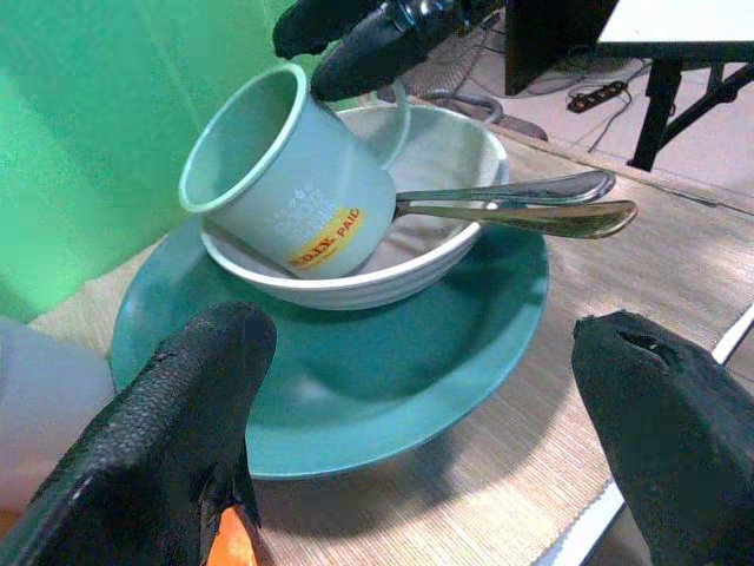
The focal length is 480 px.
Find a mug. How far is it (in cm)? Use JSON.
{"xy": [278, 173], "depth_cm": 18.6}
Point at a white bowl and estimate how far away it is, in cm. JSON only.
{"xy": [451, 152], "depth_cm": 25.8}
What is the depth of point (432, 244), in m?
0.256
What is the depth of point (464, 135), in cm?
25.1
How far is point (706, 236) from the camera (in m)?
0.256
